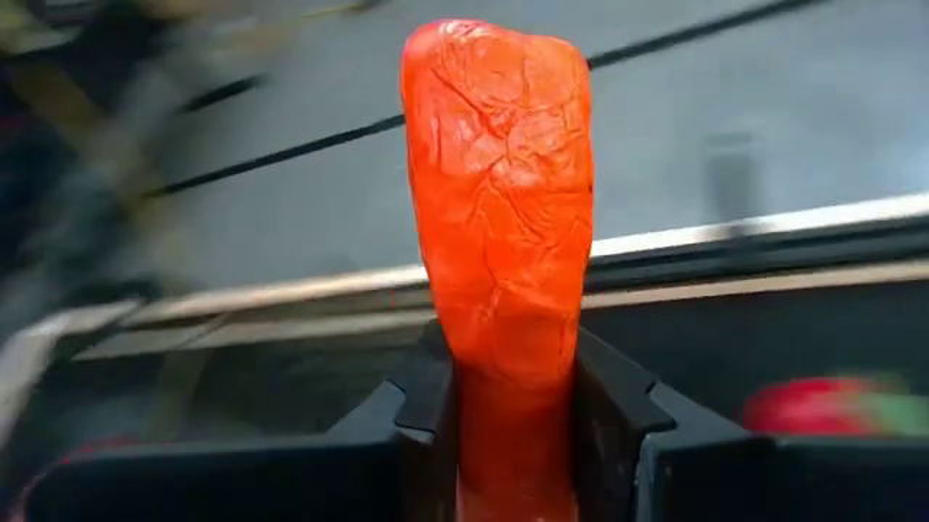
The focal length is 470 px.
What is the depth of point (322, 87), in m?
2.491
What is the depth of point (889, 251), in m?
0.259
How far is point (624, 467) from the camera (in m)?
0.065
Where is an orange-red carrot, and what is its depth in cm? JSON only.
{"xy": [500, 218], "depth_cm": 7.4}
